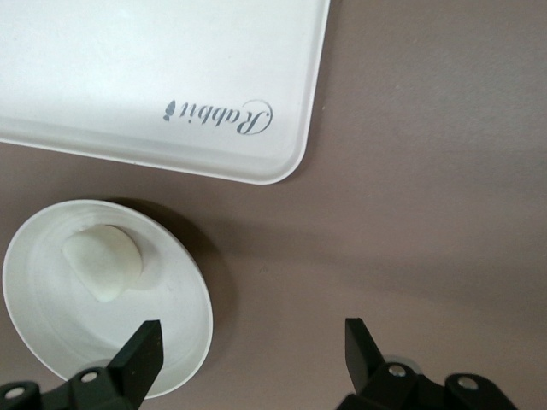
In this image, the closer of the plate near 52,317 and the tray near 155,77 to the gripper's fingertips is the tray.
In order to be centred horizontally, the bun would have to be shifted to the right.
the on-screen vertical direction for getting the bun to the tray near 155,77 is up
